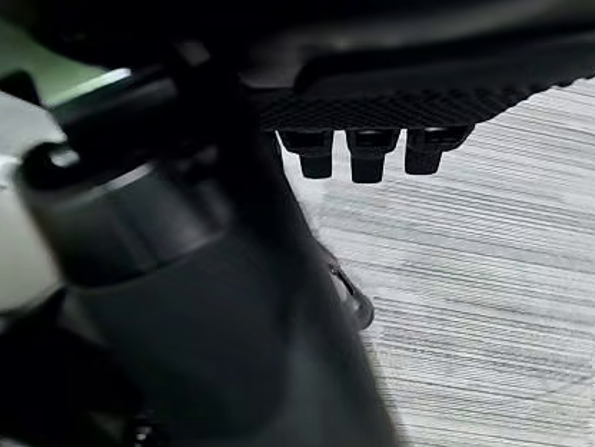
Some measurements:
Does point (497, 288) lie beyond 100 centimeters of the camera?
no
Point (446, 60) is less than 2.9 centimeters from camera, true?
no
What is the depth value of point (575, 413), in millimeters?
That's 628 millimeters.
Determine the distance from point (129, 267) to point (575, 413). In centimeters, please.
Roughly 79.1 centimeters in a straight line.
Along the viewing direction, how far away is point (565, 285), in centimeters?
Looks like 67.2 centimeters.
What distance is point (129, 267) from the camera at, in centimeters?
Roughly 5.8 centimeters.
